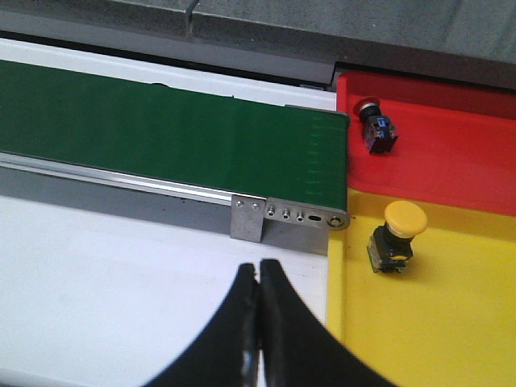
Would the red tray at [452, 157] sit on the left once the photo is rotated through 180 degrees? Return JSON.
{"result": "yes"}

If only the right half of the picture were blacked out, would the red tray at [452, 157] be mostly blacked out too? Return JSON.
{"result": "yes"}

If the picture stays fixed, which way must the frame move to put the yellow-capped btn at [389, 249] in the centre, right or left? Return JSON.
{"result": "right"}

